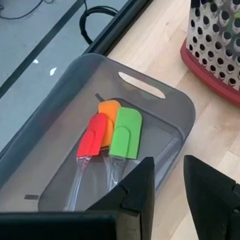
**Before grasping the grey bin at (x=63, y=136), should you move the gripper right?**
No.

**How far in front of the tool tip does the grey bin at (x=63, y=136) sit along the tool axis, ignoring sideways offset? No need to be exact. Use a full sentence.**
Along where the gripper points, the separation between its tips and the grey bin at (x=63, y=136) is 0.17 m.

